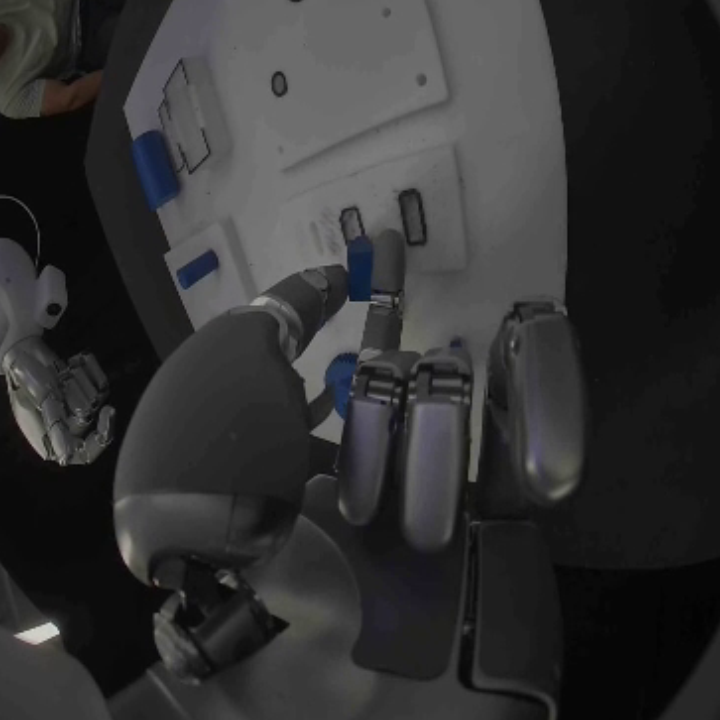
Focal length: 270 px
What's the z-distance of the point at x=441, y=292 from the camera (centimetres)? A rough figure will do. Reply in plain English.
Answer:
Somewhere near 15 centimetres.
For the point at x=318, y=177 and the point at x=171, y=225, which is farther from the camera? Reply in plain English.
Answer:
It's the point at x=171, y=225.
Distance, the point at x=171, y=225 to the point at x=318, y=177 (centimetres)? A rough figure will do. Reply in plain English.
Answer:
~20 centimetres
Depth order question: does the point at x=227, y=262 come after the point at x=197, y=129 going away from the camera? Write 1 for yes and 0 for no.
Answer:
1
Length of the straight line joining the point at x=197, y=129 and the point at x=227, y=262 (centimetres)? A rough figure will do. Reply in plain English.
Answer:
That's roughly 9 centimetres.
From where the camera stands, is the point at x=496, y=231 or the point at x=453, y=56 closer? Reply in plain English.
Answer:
The point at x=453, y=56 is closer to the camera.
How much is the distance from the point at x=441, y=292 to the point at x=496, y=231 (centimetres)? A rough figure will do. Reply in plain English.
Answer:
Approximately 4 centimetres.
